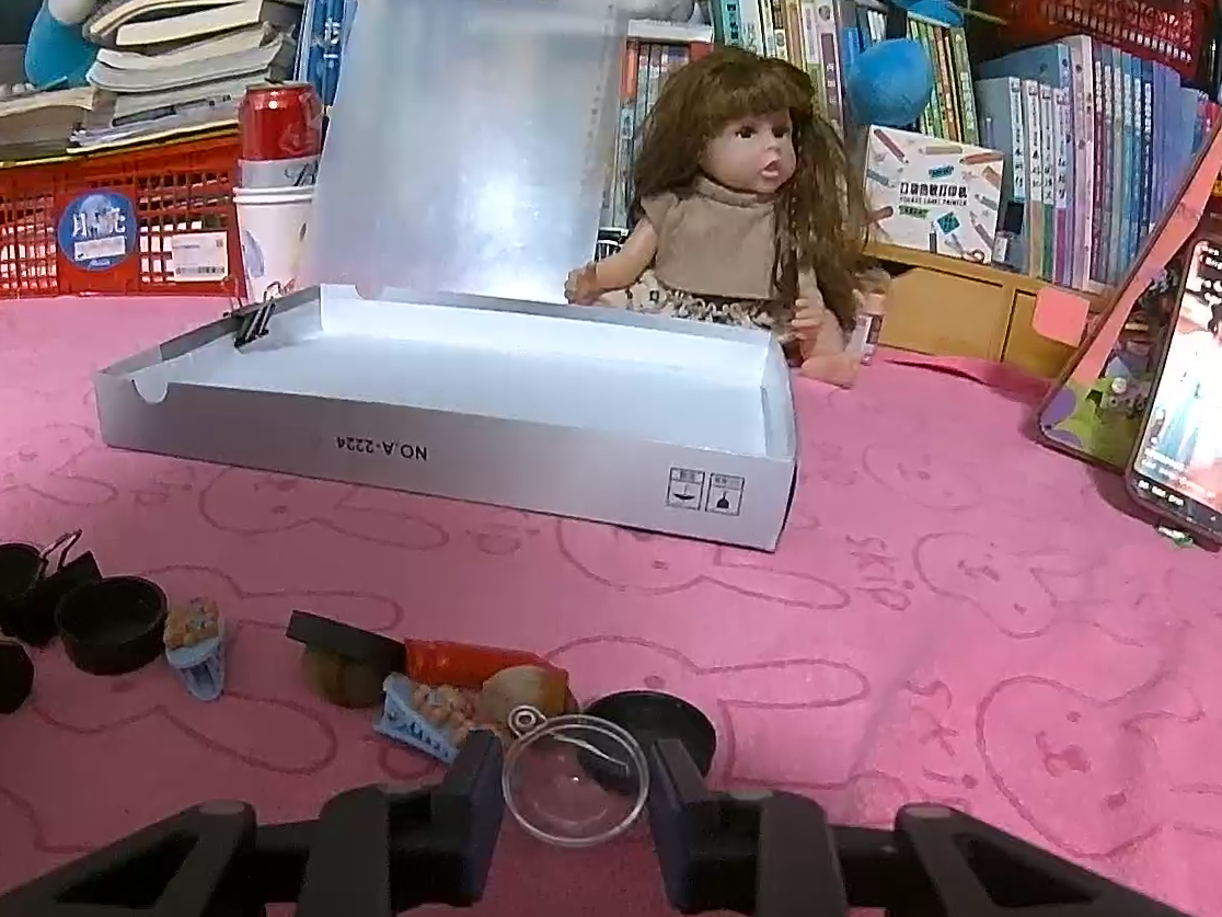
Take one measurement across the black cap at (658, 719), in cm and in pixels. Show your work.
Real size ≈ 3.0 cm
Edges: (609, 694), (716, 749)
Size in the image = √((716 - 609)² + (749 - 694)²) = 120 px
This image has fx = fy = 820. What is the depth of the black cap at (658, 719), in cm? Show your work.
Distance = focal length × real size / size in the image = 820 × 3.0 / 120 = 20.5 cm
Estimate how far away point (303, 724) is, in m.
0.19
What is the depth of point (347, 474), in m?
0.31
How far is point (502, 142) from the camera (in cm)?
57.1
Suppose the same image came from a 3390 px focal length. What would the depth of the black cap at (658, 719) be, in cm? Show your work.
Distance = focal length × real size / size in the image = 3390 × 3.0 / 120 = 84.8 cm
